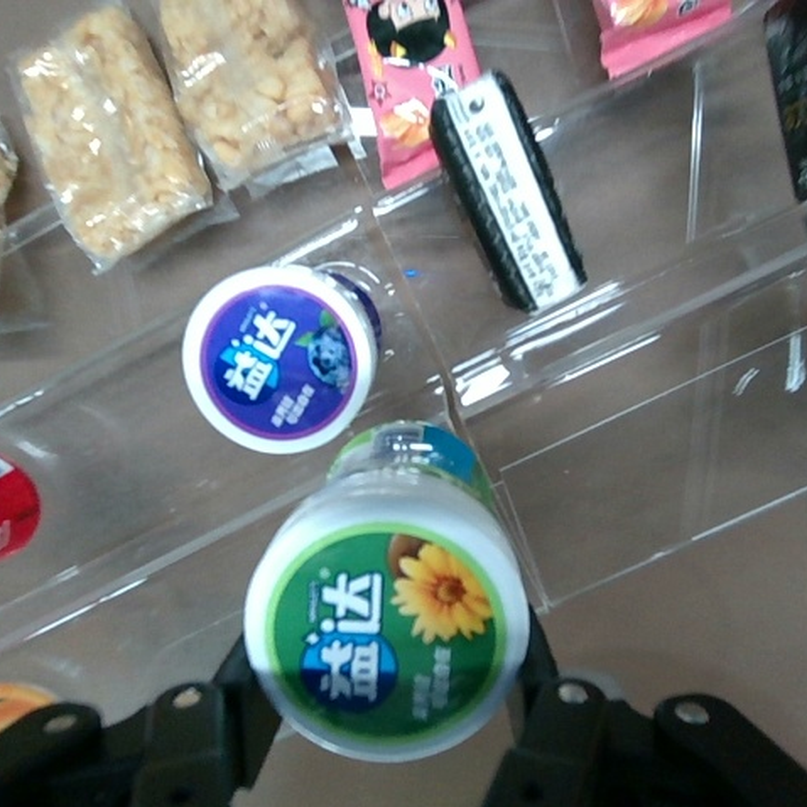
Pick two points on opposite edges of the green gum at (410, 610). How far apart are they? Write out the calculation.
Actual size ≈ 5.3 cm
Opposite edges: (292, 513), (507, 690)
Size in the image = √((507 - 292)² + (690 - 513)²) = 278 px
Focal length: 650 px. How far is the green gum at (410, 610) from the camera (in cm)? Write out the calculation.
Depth = focal length · actual size / size in the image = 650 · 5.3 / 278 = 12.4 cm
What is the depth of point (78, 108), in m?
0.302
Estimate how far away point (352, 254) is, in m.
0.345
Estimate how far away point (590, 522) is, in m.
0.379
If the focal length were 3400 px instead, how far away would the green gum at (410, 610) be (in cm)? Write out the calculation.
Depth = focal length · actual size / size in the image = 3400 · 5.3 / 278 = 64.8 cm
